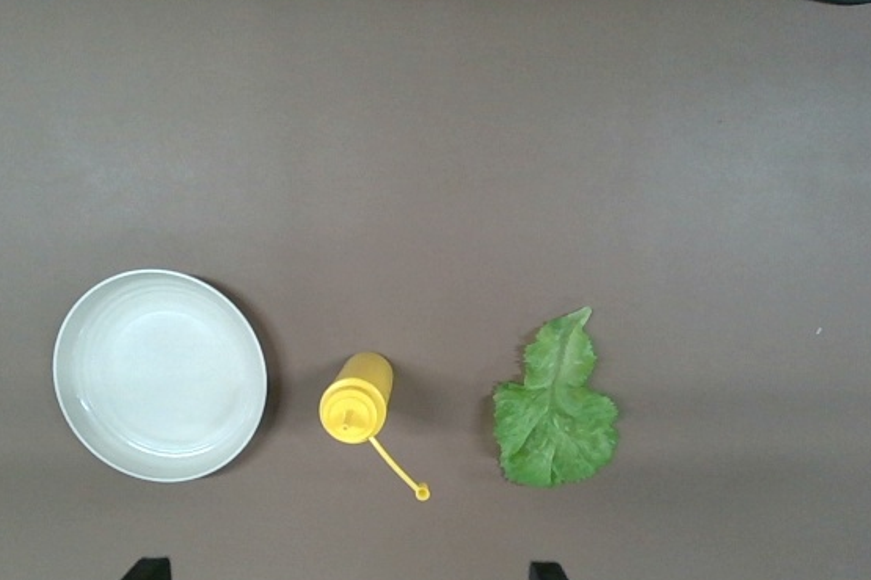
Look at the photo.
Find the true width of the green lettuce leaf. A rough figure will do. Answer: Approx. 10 centimeters
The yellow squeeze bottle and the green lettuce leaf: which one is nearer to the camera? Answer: The yellow squeeze bottle
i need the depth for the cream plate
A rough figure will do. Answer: Approx. 57 centimeters
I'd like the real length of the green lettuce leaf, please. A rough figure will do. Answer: Approx. 14 centimeters
